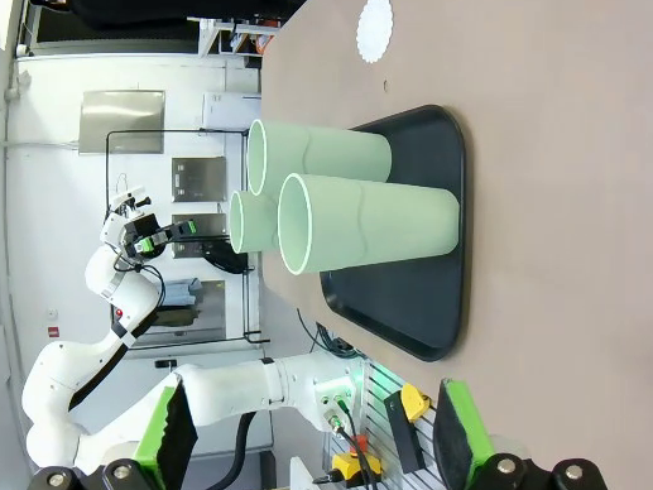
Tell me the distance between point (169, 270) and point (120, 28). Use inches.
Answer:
roughly 95.6 inches
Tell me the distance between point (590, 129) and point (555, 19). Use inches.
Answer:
roughly 3.8 inches
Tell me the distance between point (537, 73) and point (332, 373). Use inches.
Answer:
roughly 30.0 inches
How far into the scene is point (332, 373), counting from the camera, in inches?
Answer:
roughly 37.4 inches
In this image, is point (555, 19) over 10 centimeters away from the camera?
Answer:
yes
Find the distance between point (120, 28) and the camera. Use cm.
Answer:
roughly 216.8 centimeters
